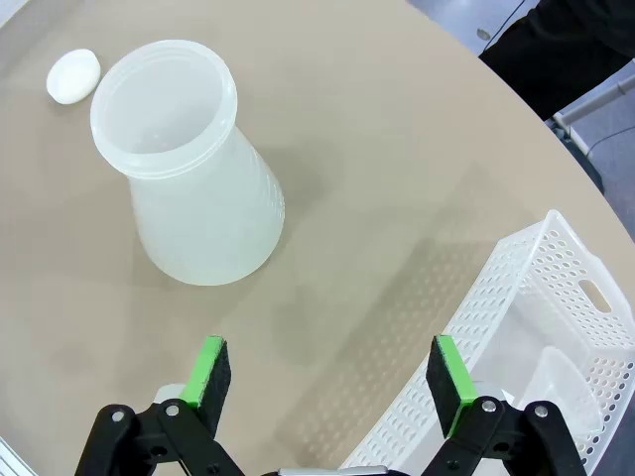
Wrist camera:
> Camera distance of the spot at pixel (461, 400)? No need to be exact. Don't use digits.
One hundred three millimetres
> For this image, determine the depth of the spot at pixel (542, 246). No need to be exact. Don't use digits.
Two hundred sixty-seven millimetres
> How far does the camera sit from the spot at pixel (130, 356)? No need to be exact. Don't use digits.
Two hundred thirty-six millimetres
> Which is the more faraway one, the spot at pixel (391, 421) or the spot at pixel (326, 165)?
The spot at pixel (326, 165)
> Which one is farther, camera-wise: the spot at pixel (108, 43) or the spot at pixel (65, 371)?
The spot at pixel (108, 43)
> How far apart, point to point, are the spot at pixel (542, 246) and the spot at pixel (391, 421)? No need to be exact. Don't use digits.
One hundred ninety millimetres
> How far are the spot at pixel (461, 400) and the spot at pixel (65, 371) from each other? No need to be exact. Don't use digits.
Two hundred eighty-one millimetres
